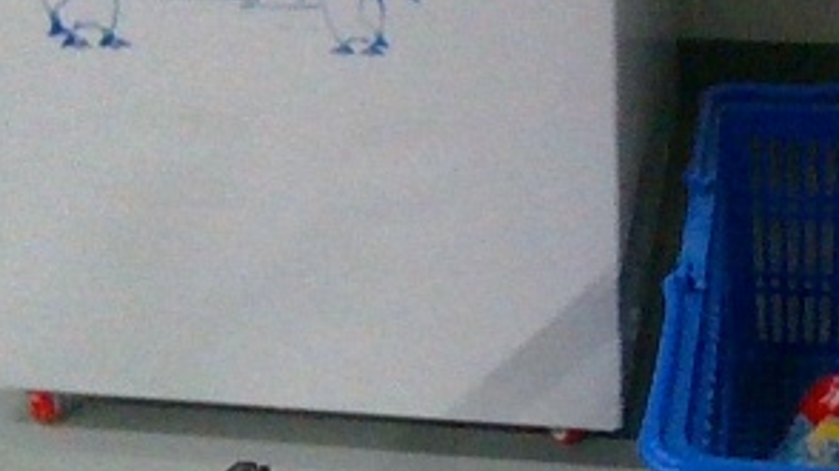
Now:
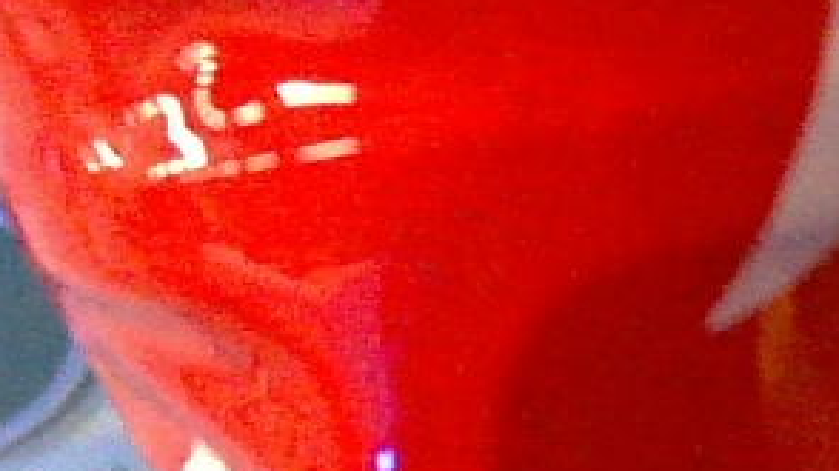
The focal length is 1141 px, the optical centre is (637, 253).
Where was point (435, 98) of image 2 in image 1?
out of view
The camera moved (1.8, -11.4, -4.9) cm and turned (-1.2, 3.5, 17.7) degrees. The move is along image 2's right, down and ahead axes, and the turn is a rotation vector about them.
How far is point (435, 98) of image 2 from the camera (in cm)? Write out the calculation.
In image 1: out of view, so can't triangulate
Depth ≈ 5.3 cm
